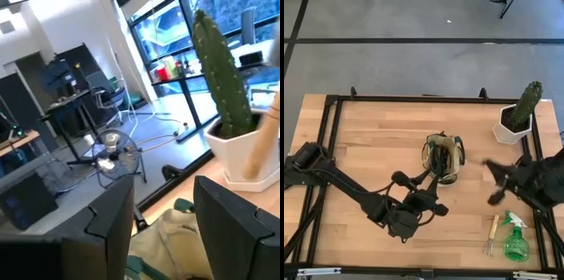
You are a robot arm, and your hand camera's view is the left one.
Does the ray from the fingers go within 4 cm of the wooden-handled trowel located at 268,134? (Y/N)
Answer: N.
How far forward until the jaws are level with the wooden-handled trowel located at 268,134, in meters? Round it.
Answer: 0.12 m.
